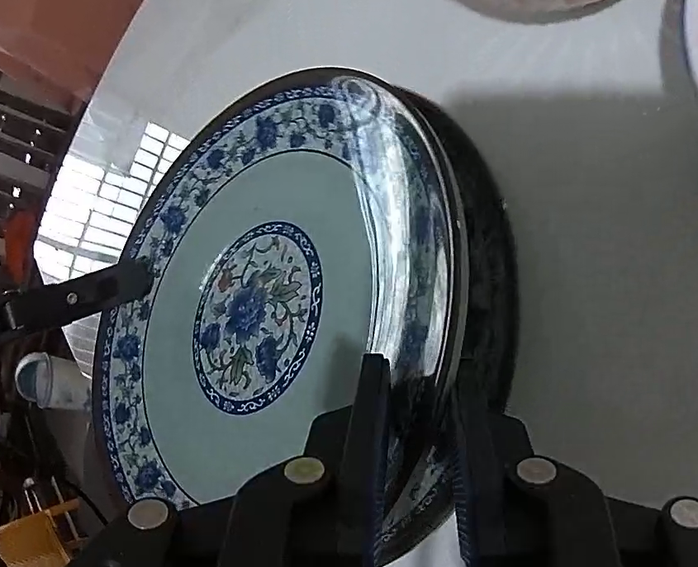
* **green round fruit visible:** nope
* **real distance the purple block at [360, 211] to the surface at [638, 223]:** not found
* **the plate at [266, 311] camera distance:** 0.19 m
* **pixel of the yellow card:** yellow card not visible
